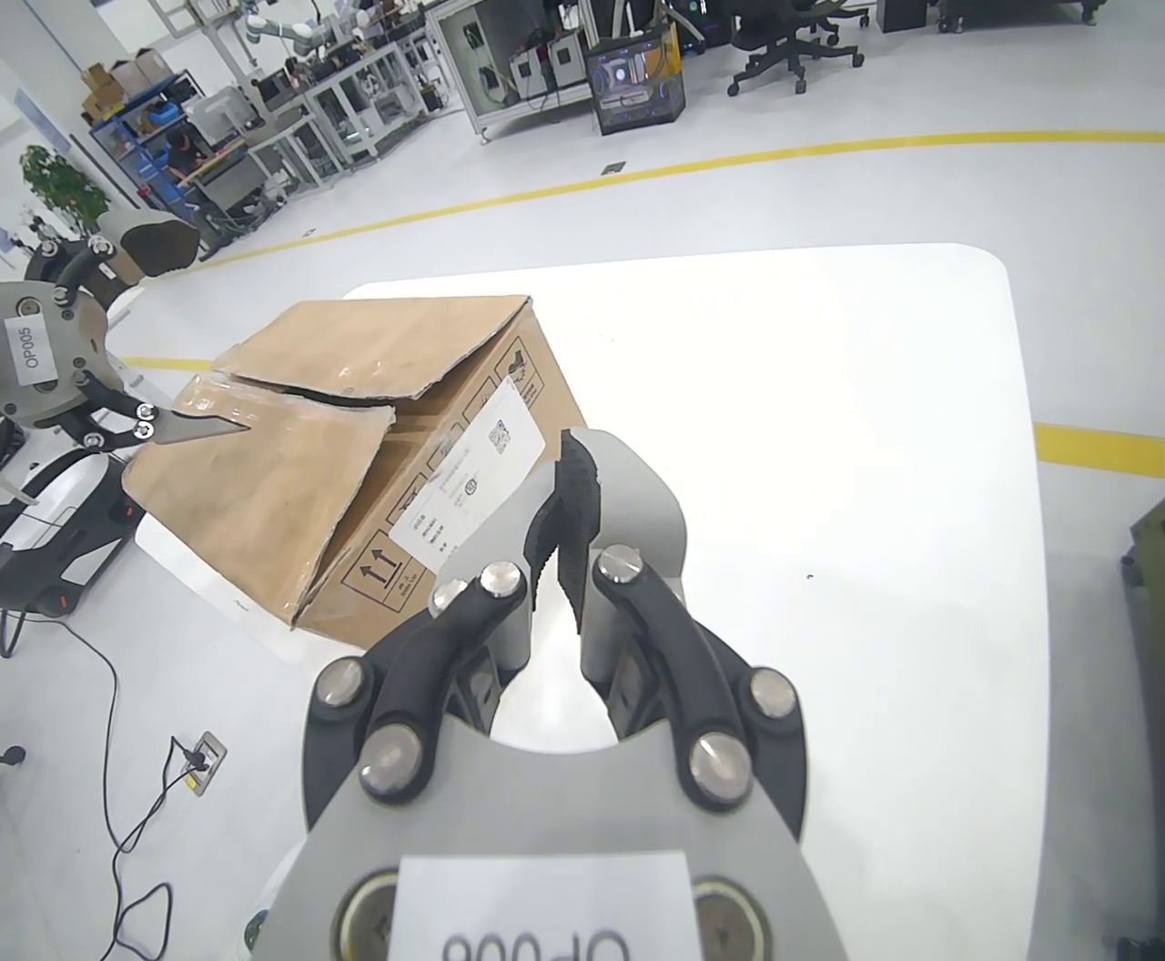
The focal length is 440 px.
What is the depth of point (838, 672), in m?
0.254
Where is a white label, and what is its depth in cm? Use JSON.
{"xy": [491, 459], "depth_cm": 29.8}
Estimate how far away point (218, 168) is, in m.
4.083
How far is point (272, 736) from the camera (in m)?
1.035
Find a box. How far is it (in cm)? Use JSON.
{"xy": [369, 409], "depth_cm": 25.8}
